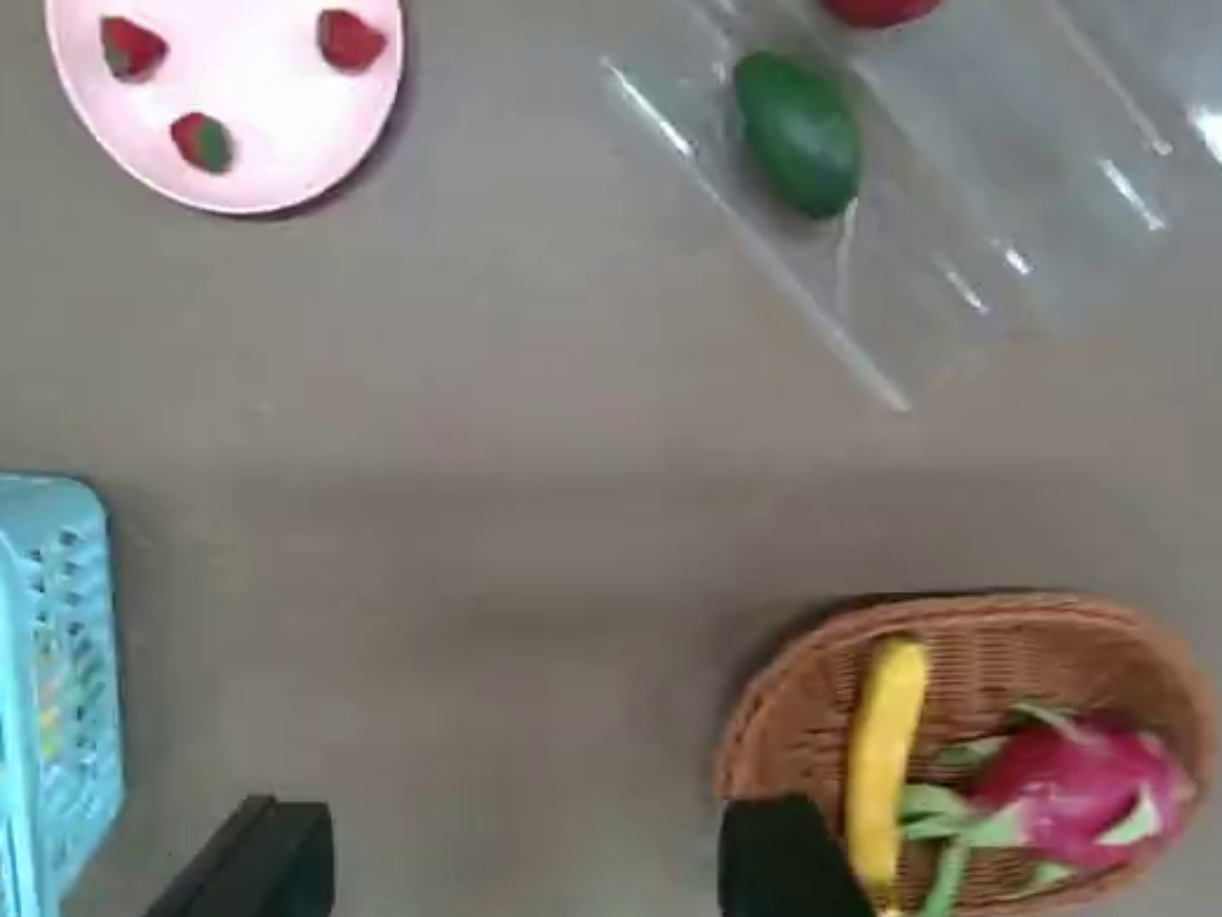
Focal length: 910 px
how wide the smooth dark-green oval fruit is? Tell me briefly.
Side to side, the width of the smooth dark-green oval fruit is about 5.5 cm.

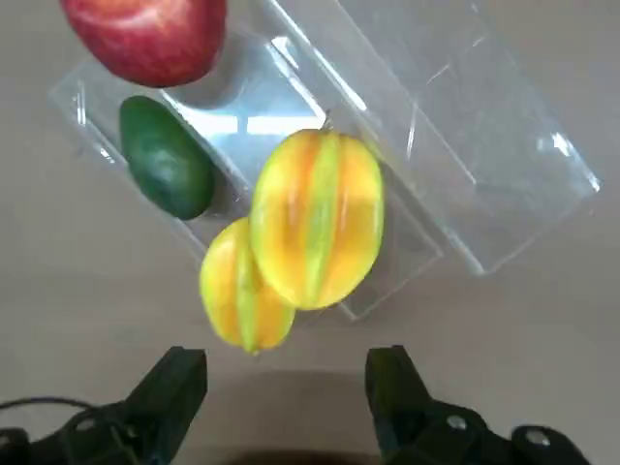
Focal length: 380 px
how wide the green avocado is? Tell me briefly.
Side to side, the width of the green avocado is about 5.0 cm.

